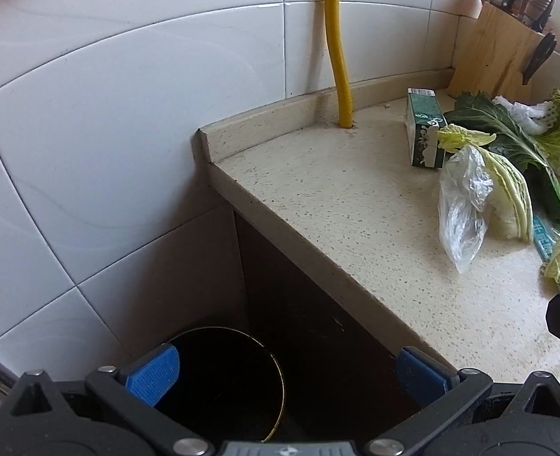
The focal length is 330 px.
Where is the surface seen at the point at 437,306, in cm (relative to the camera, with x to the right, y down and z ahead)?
(11.5, 5.5, 22.0)

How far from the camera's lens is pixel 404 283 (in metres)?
0.237

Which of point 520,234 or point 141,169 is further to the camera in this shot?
point 141,169

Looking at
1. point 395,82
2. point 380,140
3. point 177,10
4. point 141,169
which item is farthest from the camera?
point 395,82

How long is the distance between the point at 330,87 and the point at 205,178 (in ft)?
0.687

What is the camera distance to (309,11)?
33.8 centimetres

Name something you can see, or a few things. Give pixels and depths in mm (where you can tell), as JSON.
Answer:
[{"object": "white tiled wall", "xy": [83, 139], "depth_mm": 262}, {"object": "dark round bin", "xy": [224, 381]}, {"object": "speckled countertop", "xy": [330, 193], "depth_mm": 320}]

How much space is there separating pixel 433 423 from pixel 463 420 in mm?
14

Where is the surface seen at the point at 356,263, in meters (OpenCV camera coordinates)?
(0.060, 0.027, 0.254)

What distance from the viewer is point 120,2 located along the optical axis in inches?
8.42

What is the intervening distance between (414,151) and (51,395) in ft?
1.219

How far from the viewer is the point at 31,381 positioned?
7.2 cm

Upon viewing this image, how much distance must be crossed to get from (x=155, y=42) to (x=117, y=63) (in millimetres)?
39

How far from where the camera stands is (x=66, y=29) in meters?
0.196

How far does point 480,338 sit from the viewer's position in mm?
197

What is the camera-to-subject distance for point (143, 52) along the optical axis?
25.6cm

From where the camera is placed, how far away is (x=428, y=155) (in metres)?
0.341

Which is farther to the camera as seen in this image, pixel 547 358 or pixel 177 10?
pixel 177 10
